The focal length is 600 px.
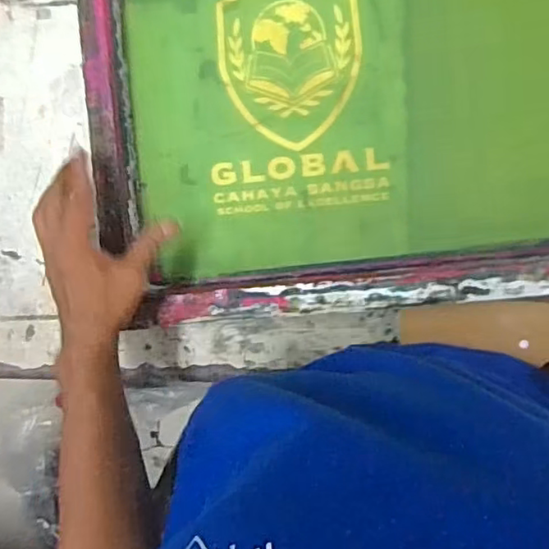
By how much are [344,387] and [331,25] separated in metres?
0.35

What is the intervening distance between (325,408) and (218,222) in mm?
283

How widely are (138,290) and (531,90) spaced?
1.268 feet

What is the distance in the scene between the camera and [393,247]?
560 millimetres

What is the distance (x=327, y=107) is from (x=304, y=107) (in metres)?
0.02

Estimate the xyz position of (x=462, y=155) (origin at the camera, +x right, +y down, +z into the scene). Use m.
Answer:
(0.173, -0.110, 0.547)

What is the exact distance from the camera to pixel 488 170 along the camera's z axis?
0.55m

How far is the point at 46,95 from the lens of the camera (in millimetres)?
576

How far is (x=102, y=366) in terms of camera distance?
0.48 metres

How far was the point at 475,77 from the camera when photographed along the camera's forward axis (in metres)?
0.53

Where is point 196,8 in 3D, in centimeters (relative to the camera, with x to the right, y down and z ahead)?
(-7.3, -25.1, 55.1)

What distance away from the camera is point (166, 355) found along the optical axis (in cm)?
59.2

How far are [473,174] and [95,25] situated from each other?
1.206 ft

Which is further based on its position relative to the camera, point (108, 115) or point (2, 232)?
point (2, 232)

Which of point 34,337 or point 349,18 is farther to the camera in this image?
point 34,337

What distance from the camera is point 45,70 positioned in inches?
22.58

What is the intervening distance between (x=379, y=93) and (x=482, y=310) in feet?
0.74

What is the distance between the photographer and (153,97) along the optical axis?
1.837ft

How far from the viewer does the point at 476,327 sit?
55.9cm

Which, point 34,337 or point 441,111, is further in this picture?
point 34,337

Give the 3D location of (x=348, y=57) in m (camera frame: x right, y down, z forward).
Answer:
(0.068, -0.201, 0.544)
